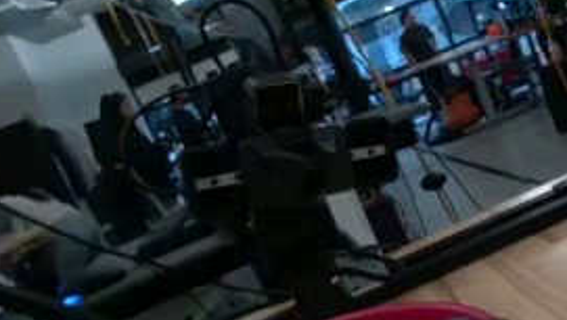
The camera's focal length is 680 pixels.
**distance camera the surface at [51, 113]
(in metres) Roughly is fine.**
5.35 metres

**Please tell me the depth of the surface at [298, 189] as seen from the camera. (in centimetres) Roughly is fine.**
57 centimetres

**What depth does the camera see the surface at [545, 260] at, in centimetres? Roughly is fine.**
65 centimetres

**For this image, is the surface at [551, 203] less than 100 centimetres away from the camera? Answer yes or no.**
yes

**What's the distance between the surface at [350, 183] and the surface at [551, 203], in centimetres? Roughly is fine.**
31 centimetres

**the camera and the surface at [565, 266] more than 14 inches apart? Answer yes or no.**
yes

